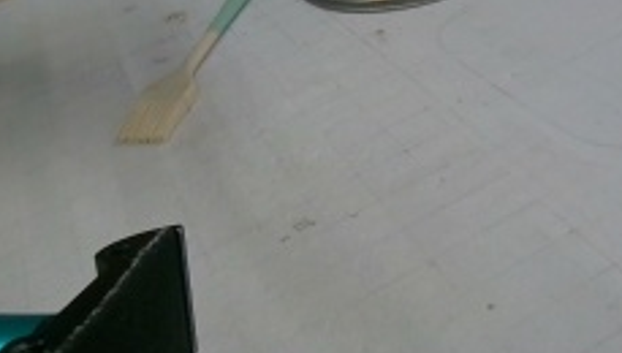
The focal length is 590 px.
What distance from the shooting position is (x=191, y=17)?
0.414 m

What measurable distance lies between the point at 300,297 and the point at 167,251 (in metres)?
0.125

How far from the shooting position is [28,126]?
0.358m

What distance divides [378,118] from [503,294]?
117 millimetres

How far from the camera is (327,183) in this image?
253mm

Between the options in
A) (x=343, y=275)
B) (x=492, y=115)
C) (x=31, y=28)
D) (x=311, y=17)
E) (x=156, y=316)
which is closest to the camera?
(x=156, y=316)

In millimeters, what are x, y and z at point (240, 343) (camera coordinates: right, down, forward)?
(-24, 58, 203)

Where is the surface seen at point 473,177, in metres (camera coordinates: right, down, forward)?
(0.065, 0.001, 0.233)

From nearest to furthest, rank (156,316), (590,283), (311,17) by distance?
(156,316) → (590,283) → (311,17)

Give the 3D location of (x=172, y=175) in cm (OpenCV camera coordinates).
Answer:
(-6.4, 0.0, 28.7)

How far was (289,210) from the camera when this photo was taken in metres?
0.247

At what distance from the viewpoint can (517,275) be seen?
0.631ft

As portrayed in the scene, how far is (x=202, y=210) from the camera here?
0.858 feet

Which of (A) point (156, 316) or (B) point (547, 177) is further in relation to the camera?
(B) point (547, 177)

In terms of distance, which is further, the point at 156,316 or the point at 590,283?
the point at 590,283

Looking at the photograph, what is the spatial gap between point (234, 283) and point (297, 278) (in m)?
0.025

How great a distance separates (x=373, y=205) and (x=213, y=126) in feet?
0.361

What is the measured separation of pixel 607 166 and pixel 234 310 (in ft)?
0.493

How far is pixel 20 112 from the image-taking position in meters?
0.374

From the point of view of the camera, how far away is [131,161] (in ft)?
0.999

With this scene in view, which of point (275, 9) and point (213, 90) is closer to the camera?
point (213, 90)

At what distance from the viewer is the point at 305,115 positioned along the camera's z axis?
29.5 cm

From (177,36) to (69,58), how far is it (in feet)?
0.252
